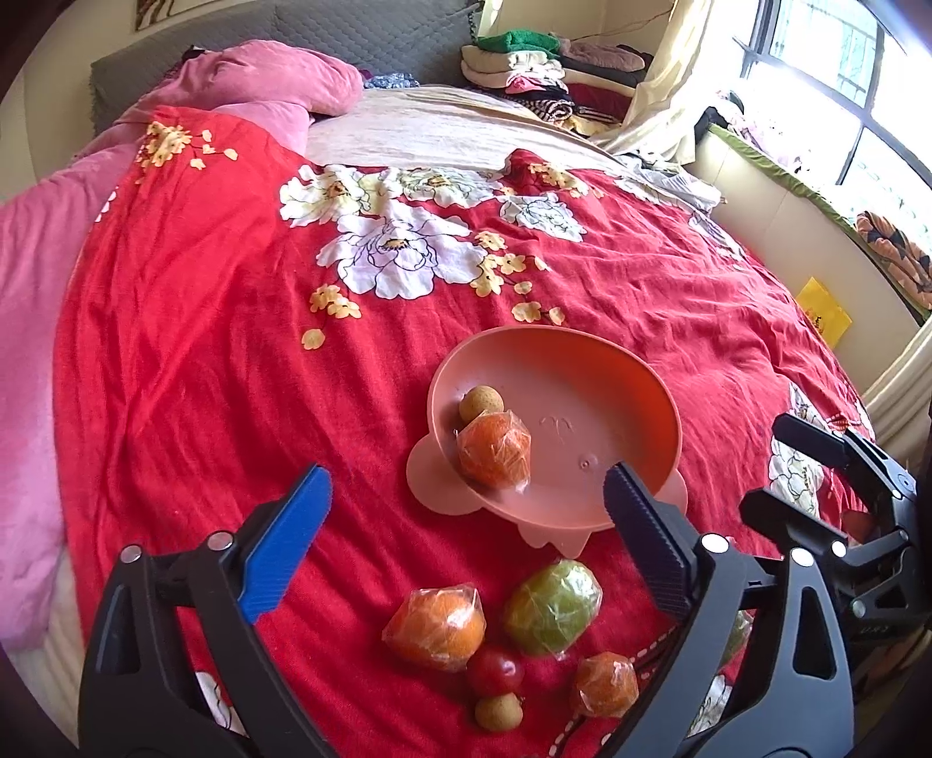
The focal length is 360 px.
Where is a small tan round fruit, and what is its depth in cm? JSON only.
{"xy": [481, 404], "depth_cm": 20.2}
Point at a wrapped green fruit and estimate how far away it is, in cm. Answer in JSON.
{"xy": [552, 607], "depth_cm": 12.8}
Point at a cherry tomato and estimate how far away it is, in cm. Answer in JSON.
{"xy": [494, 671], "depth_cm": 11.8}
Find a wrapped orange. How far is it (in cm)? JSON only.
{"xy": [494, 449], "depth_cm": 17.2}
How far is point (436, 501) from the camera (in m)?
0.171
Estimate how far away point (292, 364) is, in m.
0.209
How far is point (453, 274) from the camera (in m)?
0.287
